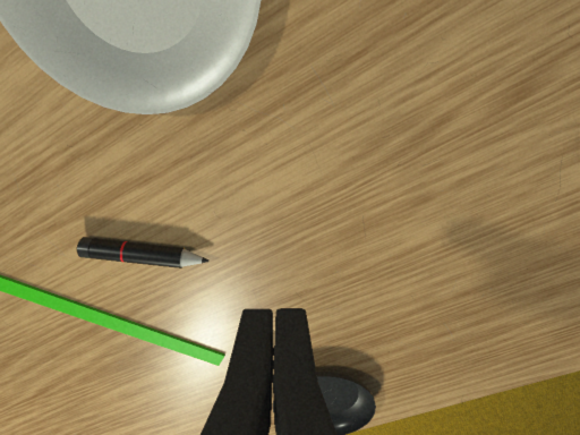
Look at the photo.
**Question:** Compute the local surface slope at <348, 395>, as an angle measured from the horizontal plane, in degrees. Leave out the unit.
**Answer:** 0

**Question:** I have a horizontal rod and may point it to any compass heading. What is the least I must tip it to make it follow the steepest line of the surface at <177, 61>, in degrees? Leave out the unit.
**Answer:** 27

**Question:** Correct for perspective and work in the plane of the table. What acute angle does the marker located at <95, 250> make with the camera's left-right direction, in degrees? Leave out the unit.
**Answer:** 6

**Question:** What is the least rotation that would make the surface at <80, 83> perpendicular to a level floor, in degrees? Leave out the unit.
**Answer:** 63

